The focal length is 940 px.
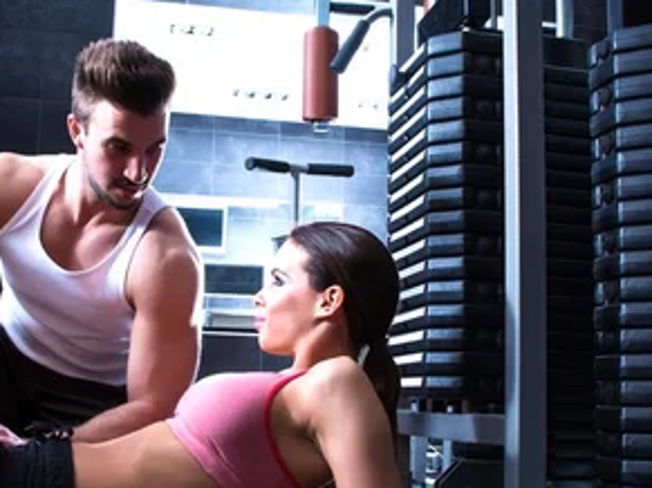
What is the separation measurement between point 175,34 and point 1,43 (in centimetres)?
85

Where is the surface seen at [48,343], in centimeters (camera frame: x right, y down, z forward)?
(-59, 21, 197)

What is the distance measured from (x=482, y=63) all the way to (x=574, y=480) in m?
0.95

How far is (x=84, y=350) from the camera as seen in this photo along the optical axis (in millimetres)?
1957

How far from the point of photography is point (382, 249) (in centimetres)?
152

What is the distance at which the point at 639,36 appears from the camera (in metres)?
1.78

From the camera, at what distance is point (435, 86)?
2.06 m

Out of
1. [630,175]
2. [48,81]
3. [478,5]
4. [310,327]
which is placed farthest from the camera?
[48,81]

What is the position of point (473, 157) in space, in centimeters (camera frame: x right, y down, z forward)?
(31, -18, 200)

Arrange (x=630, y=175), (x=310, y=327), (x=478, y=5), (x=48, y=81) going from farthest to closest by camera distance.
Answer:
1. (x=48, y=81)
2. (x=478, y=5)
3. (x=630, y=175)
4. (x=310, y=327)

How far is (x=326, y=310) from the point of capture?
147 centimetres

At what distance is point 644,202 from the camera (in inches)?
68.2

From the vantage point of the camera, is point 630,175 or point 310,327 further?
point 630,175

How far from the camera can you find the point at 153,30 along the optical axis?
4809 mm

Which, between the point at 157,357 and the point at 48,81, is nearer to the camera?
the point at 157,357

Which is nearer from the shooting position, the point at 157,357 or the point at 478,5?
the point at 157,357

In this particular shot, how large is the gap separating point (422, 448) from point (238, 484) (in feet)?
5.24

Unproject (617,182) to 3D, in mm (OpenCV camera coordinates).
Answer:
(539, -113, 1776)

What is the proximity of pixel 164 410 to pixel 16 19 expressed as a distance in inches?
135

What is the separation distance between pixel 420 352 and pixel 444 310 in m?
0.12

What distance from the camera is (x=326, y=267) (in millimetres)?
1479

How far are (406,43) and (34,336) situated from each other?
122cm

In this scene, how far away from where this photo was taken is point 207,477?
1.31m
